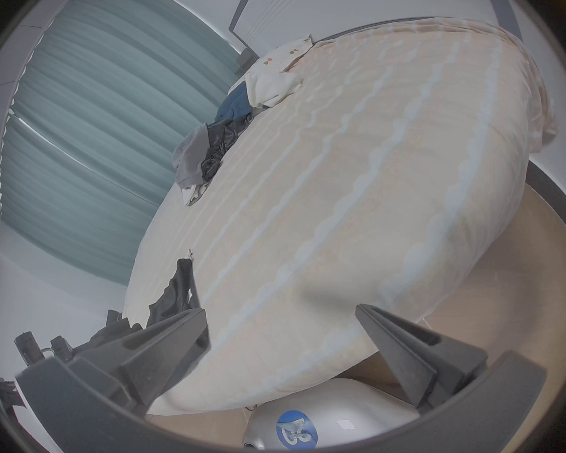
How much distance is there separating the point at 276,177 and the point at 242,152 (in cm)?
20.5

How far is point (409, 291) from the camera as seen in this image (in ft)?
0.311

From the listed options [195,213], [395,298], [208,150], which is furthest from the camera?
[208,150]

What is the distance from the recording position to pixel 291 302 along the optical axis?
0.142m

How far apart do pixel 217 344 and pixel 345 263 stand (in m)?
0.184

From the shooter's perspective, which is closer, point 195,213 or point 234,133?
point 195,213

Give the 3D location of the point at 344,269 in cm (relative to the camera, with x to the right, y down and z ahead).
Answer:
(5.0, 3.4, 12.6)

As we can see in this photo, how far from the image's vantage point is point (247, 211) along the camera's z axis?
25.1 centimetres

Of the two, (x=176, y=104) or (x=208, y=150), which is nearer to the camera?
(x=208, y=150)

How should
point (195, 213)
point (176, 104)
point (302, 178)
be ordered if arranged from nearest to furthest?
point (302, 178) < point (195, 213) < point (176, 104)

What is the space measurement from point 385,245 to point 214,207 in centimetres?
33.3

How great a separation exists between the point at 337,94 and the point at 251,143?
22.3 centimetres

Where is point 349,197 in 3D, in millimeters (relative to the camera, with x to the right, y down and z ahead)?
(63, -27, 149)

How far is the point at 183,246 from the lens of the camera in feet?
1.254

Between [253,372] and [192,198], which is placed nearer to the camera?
[253,372]

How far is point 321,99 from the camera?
0.853ft

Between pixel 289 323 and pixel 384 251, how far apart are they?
0.099 metres

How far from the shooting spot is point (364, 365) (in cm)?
9.3

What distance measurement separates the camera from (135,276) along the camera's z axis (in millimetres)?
848

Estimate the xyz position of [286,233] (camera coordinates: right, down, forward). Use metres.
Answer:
(0.004, 0.008, 0.182)

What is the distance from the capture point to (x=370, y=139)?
157 mm

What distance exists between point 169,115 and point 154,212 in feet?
3.440

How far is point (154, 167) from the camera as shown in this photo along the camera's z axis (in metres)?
1.314
